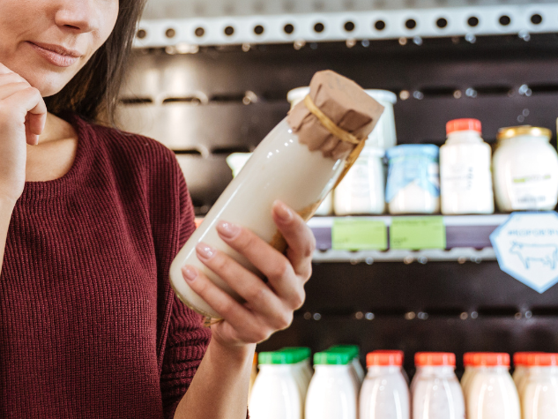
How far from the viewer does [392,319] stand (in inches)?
74.1

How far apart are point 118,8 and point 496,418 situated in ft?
3.43

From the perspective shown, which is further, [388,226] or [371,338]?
[371,338]

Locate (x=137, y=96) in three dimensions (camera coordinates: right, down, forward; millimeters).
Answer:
(-346, -277, 1962)

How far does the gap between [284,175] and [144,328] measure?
26 centimetres

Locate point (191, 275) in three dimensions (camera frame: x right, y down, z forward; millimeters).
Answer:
(-77, 58, 713)

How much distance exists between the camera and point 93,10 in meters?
0.81

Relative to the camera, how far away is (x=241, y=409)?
0.88 metres

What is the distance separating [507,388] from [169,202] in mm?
898

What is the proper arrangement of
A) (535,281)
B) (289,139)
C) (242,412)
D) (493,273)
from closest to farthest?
(289,139) → (242,412) → (535,281) → (493,273)

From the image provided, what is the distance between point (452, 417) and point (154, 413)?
85 cm

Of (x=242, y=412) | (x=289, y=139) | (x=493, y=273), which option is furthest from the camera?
(x=493, y=273)

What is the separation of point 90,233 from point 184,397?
206 millimetres

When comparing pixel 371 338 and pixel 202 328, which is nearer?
pixel 202 328

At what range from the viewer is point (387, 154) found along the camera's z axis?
1.61 metres

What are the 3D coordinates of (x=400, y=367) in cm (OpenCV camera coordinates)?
(24, 31, 161)

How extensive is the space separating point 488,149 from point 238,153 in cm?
62

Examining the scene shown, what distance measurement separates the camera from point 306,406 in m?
1.60

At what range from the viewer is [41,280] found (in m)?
0.80

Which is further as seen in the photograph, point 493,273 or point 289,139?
point 493,273

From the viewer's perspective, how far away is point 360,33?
1873 millimetres

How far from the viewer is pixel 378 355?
1577 mm

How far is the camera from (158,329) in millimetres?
928
